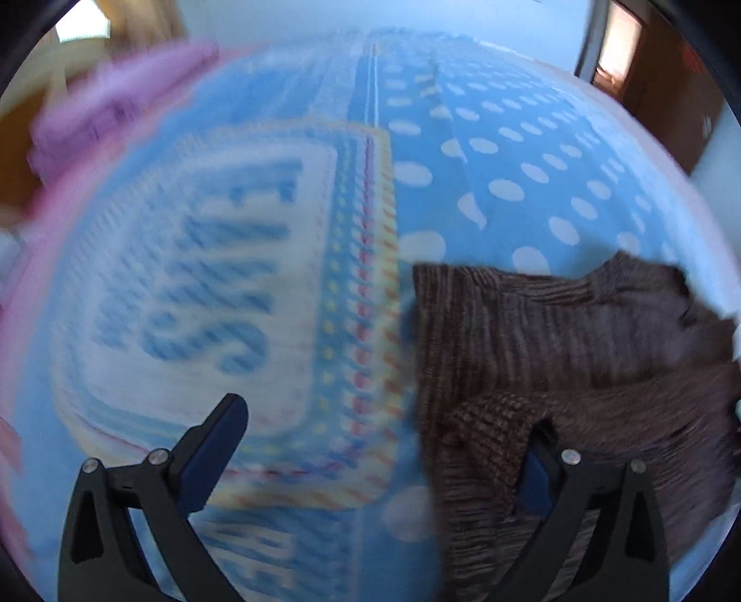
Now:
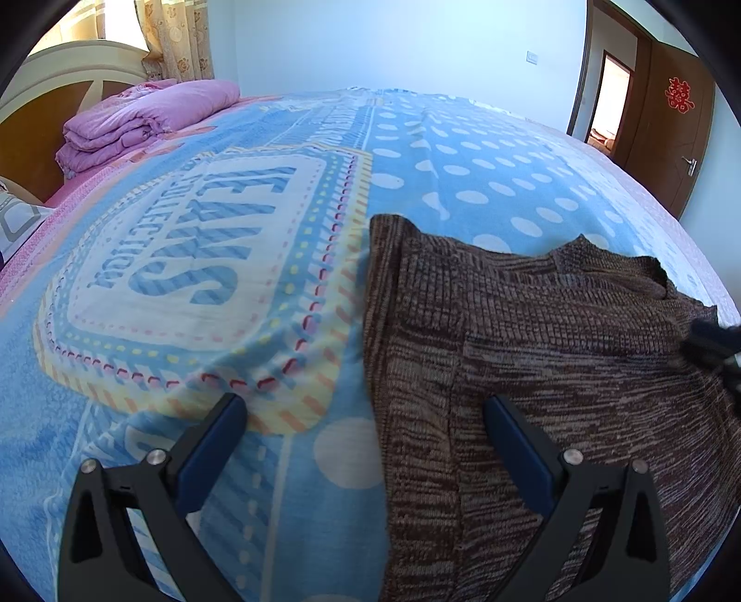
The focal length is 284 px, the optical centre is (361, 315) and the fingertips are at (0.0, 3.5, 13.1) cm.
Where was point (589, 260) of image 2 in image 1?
[623, 274]
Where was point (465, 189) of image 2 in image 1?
[497, 176]
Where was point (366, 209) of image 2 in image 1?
[396, 225]
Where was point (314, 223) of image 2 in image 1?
[340, 254]
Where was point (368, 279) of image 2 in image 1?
[419, 351]
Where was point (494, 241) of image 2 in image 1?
[533, 256]
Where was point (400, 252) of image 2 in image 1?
[452, 316]
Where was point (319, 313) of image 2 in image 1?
[370, 391]
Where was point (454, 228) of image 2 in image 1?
[493, 242]
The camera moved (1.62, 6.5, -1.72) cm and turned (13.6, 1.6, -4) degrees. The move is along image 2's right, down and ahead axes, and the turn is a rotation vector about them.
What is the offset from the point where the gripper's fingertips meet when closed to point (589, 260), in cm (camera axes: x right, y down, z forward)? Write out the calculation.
Same point in image 1: (623, 274)
Lens distortion: too large to triangulate
Depth by eye ≈ 16.6 cm
Right of the camera ≈ 17.9 cm
Down from the camera ≈ -4.3 cm
From the fingertips = (right, down, depth) - fingertips = (17.9, -4.3, 16.6) - (0.0, 3.5, 13.1) = (17.9, -7.8, 3.5) cm
Between the fingers? no
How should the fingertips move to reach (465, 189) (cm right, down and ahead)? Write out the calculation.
Same point in image 1: (497, 176)
Lens distortion: large, but it mostly cancels out here
With the camera's turn undone = (497, 176) rotated by (-13.6, -1.6, 4) degrees = (484, 262)
Shift in y = 262 - 189 = 73 px
Pixels from centre = 262 - 315 = -53 px
Depth = (focal length · move down - pixels from centre · move ahead) / shift = (284 · 6.5 - (-53) · (-1.72)) / 73 = (1846 - 91.16) / 73 = 1754.84 / 73 = 24.0 cm
Right of the camera ≈ 10.0 cm
Down from the camera ≈ -12.1 cm
From the fingertips = (right, down, depth) - fingertips = (10.0, -12.1, 24.0) - (0.0, 3.5, 13.1) = (10.0, -15.6, 10.9) cm
Between the fingers? no
